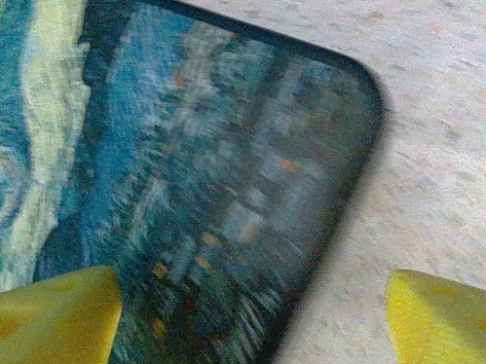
1. From the wrist cam's point of view, where is the starry tin box near [177, 160] relative to the gripper's aim, horizontally and vertically? Give it in meters. Leave out the unit. Count right and down as positive.
-0.018, -0.028
2. Looking down the gripper's axis, how far ahead of the tips is the starry tin box near [177, 160]? Give it in meters. Leave out the unit.
0.015
